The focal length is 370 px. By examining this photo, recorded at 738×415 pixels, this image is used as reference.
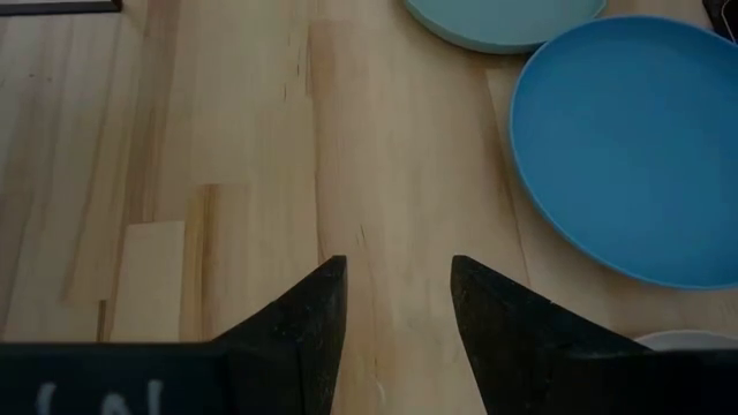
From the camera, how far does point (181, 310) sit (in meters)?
0.237

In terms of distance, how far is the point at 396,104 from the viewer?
0.284 meters

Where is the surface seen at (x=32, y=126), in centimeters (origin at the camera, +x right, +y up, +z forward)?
(-25.5, 6.4, 27.8)

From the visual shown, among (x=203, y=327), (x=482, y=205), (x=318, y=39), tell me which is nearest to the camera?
(x=203, y=327)

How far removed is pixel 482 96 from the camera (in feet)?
0.941

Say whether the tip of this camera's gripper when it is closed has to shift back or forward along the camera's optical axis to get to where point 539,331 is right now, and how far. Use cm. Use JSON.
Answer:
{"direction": "back", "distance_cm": 4.6}

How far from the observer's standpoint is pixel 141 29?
30.6cm

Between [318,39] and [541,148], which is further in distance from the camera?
[318,39]

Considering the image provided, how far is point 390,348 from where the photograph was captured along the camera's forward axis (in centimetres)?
23.0

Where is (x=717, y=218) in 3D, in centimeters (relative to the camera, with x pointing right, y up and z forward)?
(23.2, -0.5, 24.8)

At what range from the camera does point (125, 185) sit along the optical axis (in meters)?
0.264

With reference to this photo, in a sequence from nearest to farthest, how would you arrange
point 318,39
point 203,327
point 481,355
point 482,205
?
point 481,355
point 203,327
point 482,205
point 318,39

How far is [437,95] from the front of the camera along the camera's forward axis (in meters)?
0.287

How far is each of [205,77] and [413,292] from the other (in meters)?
0.228

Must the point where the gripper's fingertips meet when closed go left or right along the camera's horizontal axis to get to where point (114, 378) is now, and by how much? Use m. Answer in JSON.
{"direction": "left", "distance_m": 0.034}

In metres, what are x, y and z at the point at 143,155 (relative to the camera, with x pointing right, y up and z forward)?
(-0.167, 0.041, 0.271)

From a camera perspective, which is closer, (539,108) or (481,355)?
(481,355)

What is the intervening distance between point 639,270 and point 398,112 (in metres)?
0.192

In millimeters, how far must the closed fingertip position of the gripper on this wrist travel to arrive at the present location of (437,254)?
144

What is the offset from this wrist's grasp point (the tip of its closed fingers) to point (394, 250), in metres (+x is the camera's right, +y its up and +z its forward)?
(0.005, -0.007, 0.140)

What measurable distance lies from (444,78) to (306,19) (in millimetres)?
126

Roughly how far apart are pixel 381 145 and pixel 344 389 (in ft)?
0.538

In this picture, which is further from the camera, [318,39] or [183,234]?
[318,39]

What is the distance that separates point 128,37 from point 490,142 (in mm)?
303

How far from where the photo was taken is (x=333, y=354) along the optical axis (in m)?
0.085

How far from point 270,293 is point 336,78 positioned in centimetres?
16.8

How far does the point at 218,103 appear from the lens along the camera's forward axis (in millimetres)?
285
